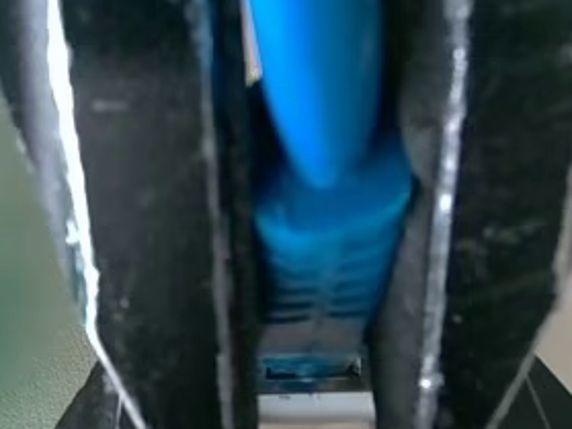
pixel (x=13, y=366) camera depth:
108 mm
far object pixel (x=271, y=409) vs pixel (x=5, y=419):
pixel (x=5, y=419)
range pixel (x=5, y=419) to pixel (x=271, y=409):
45 mm
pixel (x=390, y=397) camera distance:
62 mm
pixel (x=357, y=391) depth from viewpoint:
76 mm
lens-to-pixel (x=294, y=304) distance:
61 mm
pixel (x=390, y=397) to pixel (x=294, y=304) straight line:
10 mm
